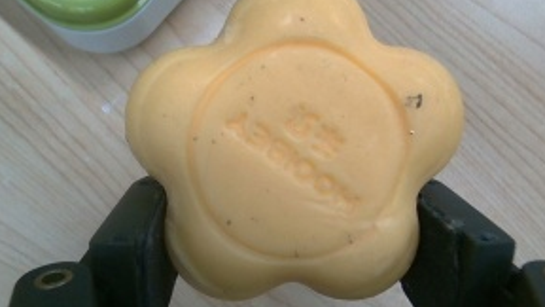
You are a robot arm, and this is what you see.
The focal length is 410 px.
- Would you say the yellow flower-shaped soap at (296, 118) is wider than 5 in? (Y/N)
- N
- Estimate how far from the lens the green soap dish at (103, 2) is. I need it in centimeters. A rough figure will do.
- Close to 11 cm.
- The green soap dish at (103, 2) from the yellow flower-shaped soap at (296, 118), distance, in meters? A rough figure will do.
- About 0.08 m.
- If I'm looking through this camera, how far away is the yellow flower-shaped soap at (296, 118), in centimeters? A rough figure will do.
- 7 cm or so.
